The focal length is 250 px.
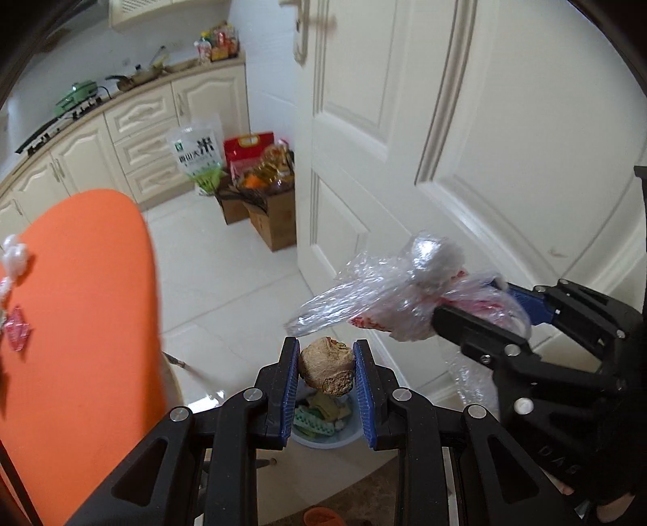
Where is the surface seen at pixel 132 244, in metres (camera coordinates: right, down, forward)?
(-0.164, -0.035, 0.171)

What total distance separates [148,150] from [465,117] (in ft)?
4.52

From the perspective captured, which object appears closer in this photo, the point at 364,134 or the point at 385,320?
the point at 385,320

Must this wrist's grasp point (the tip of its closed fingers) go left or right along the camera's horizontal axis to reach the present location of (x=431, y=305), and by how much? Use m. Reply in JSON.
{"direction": "right", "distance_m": 0.049}

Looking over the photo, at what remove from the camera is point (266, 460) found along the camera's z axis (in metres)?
0.56

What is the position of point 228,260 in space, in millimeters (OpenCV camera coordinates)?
(-395, -98, 998)

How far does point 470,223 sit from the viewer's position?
0.23 meters

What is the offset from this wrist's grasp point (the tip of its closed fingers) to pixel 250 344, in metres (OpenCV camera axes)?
(-0.242, 0.160, 0.672)

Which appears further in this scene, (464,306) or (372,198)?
(372,198)

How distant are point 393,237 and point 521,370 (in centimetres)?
31.7

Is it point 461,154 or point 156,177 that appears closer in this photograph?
point 461,154

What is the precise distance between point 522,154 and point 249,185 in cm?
88.2

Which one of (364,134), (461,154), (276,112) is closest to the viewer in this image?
(461,154)

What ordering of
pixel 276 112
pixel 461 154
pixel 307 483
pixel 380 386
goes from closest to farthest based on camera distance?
pixel 380 386 < pixel 461 154 < pixel 307 483 < pixel 276 112

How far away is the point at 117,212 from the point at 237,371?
2.141 feet

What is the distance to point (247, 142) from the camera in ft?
2.98

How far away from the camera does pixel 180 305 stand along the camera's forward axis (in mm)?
866

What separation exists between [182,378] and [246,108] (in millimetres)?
1275

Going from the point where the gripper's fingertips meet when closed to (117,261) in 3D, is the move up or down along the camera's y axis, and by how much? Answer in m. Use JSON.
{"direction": "up", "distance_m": 0.054}

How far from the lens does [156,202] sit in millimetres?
1181

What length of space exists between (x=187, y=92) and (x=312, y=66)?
3.141ft

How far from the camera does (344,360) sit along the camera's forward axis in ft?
0.37

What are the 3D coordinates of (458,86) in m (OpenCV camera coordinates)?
(0.125, -0.184, 0.158)

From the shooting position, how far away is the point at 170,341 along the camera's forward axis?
781 millimetres

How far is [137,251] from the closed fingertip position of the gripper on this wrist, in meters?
0.17

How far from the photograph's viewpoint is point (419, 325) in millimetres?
111

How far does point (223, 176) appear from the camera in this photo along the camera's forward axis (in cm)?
106.1
